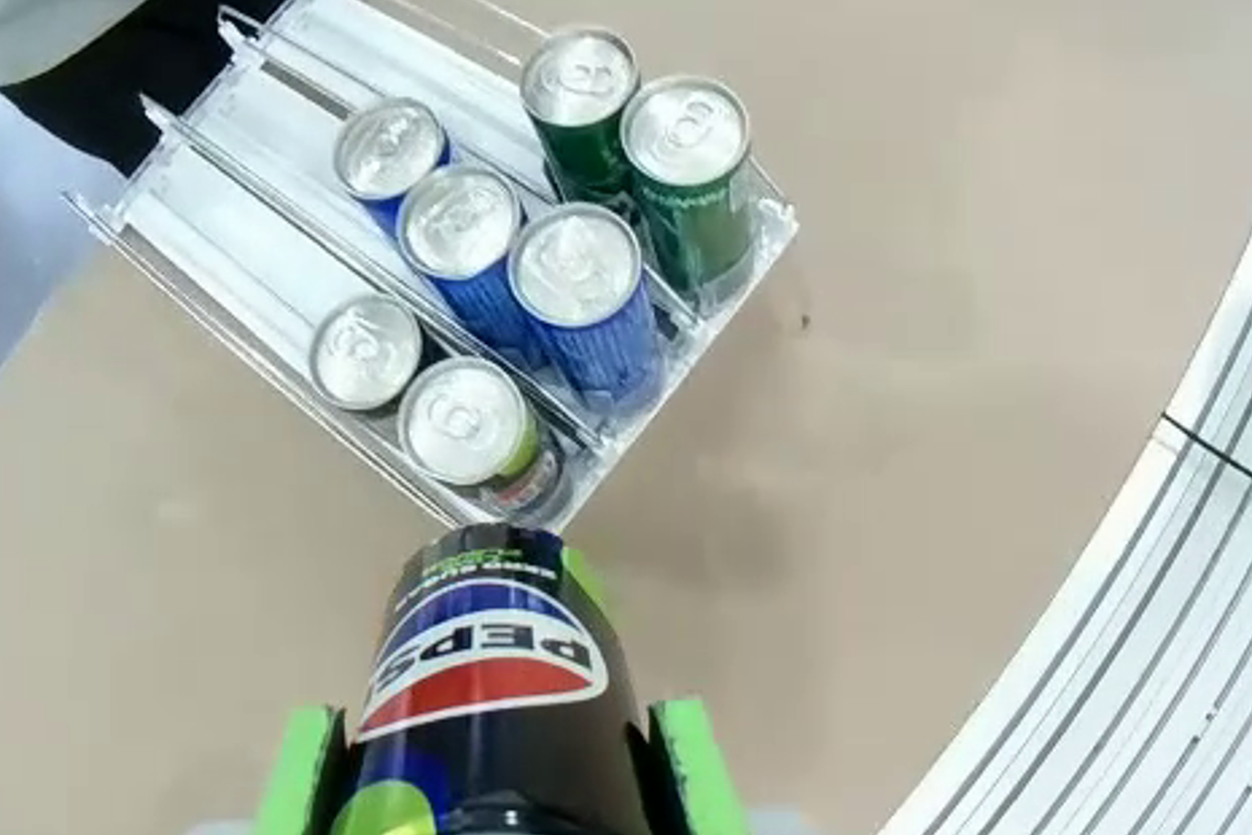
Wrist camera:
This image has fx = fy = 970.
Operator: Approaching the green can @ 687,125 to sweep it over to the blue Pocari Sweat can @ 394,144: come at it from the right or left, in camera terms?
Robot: Right.
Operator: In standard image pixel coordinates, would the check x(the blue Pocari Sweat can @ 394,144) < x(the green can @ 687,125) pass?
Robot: Yes.
